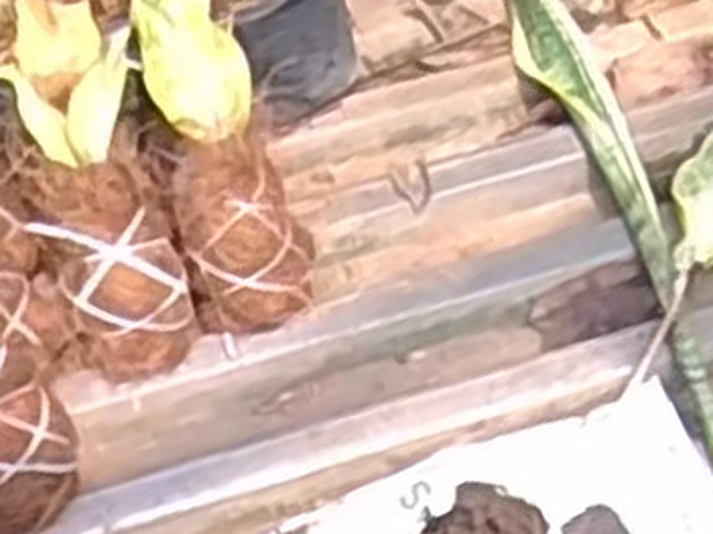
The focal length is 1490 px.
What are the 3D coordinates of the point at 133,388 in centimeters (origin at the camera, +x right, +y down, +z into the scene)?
(-13.3, 7.2, 89.1)

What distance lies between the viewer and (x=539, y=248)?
93.4 cm

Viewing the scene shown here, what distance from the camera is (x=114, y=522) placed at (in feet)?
2.774

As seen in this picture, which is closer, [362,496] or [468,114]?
[362,496]

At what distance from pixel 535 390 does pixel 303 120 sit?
0.258 meters

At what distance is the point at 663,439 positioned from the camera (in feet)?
2.685

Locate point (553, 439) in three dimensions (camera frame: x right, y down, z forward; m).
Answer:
(0.105, 0.091, 0.796)

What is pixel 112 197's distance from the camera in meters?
0.848

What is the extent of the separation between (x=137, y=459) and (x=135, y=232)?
140 mm

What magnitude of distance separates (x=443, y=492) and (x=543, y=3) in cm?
42.6

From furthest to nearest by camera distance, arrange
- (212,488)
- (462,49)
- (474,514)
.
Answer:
(462,49), (212,488), (474,514)

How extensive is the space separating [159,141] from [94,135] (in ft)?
0.210

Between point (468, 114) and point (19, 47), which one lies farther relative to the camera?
point (468, 114)

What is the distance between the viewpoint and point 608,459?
0.777 metres

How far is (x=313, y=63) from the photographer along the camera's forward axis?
0.979 m

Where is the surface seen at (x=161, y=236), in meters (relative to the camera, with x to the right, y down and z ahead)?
(-0.117, -0.019, 0.892)

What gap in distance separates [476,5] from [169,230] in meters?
0.315

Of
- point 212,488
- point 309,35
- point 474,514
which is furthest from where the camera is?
point 309,35

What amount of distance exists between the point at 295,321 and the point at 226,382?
5.5 centimetres

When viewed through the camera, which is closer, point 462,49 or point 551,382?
point 551,382

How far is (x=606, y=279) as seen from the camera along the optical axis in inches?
36.49

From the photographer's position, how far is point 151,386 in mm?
892

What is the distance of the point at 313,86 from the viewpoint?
99.3 cm
